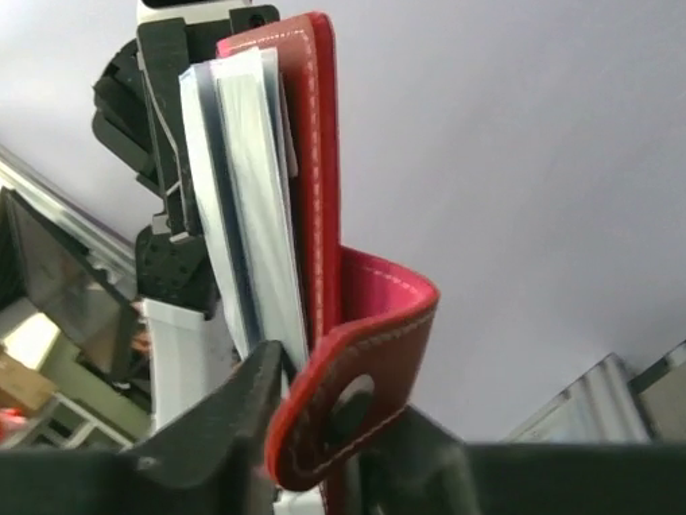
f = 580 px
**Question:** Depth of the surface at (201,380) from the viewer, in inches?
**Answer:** The surface at (201,380) has a depth from the camera of 16.2 inches.

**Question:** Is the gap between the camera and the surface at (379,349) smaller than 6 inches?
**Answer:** yep

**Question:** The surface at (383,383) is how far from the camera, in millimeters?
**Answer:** The depth of the surface at (383,383) is 90 millimeters.

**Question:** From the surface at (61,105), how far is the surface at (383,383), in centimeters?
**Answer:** The distance of the surface at (61,105) from the surface at (383,383) is about 76.3 centimeters.

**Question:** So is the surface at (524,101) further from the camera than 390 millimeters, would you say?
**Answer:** yep

